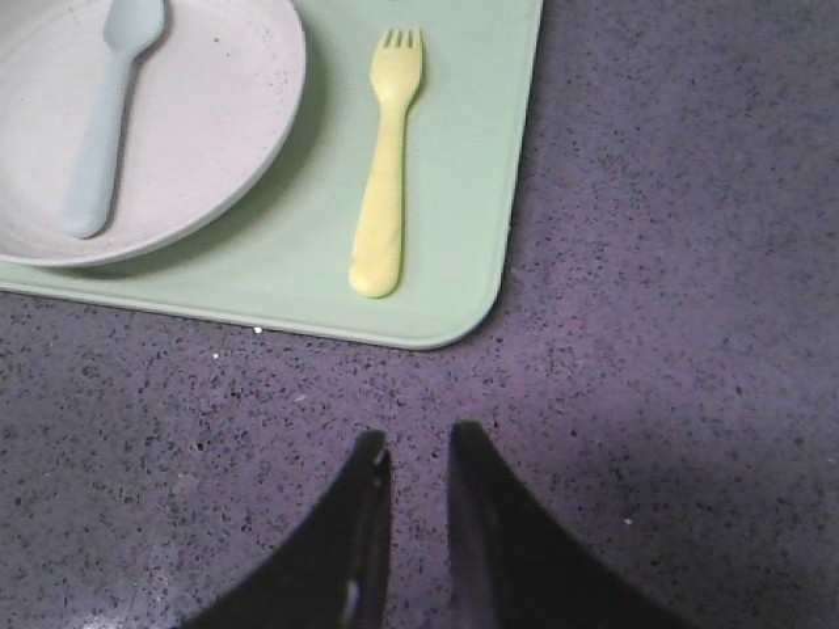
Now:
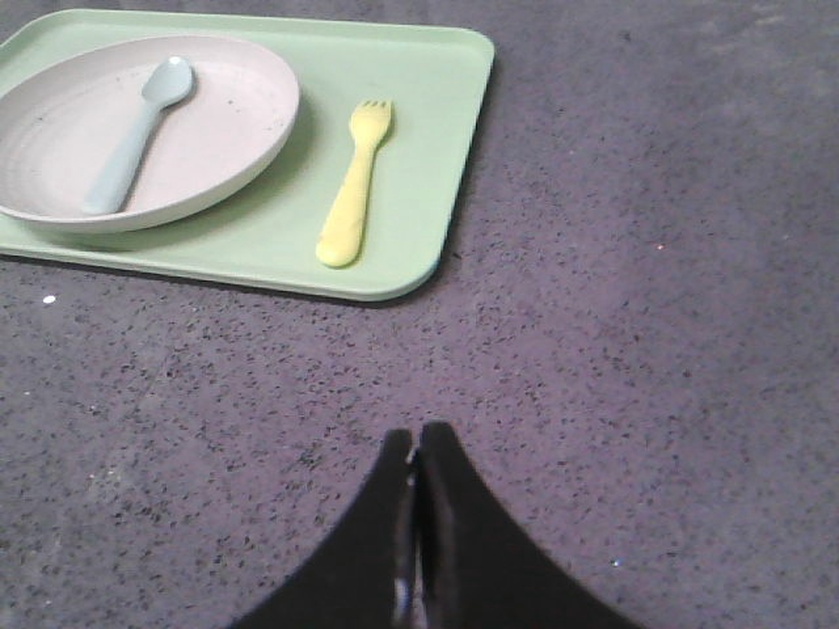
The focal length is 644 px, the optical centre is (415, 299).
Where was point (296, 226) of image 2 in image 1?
[322, 232]
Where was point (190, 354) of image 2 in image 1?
[220, 419]
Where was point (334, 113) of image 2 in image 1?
[350, 49]
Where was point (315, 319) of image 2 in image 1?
[356, 367]
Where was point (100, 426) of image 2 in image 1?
[135, 517]
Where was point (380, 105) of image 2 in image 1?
[407, 42]
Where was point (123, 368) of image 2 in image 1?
[148, 440]
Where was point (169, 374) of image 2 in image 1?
[200, 446]
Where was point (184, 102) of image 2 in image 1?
[159, 44]
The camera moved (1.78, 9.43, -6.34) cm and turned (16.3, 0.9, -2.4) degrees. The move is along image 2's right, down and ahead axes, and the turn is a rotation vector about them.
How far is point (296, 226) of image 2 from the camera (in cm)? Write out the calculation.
In image 1: (322, 232)
Lens distortion: small
Corrected for the turn = (322, 232) rotated by (-16.3, -0.9, 2.4) degrees = (310, 413)
Disparity in y = 413 - 226 = 187 px
Pixels from centre = 413 - 299 = 114 px
Depth = (focal length * move down - pixels from centre * move ahead) / disparity = (644 * 9.43 - 114 * (-6.34)) / 187 = (6072.92 - (-722.76)) / 187 = 6795.68 / 187 = 36.3 cm
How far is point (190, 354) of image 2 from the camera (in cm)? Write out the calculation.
In image 1: (220, 419)
Lens distortion: small
Corrected for the turn = (220, 419) rotated by (-16.3, -0.9, 2.4) degrees = (179, 616)
Disparity in y = 616 - 354 = 262 px
Pixels from centre = 616 - 299 = 317 px
Depth = (focal length * move down - pixels from centre * move ahead) / disparity = (644 * 9.43 - 317 * (-6.34)) / 262 = (6072.92 - (-2009.78)) / 262 = 8082.7 / 262 = 30.8 cm
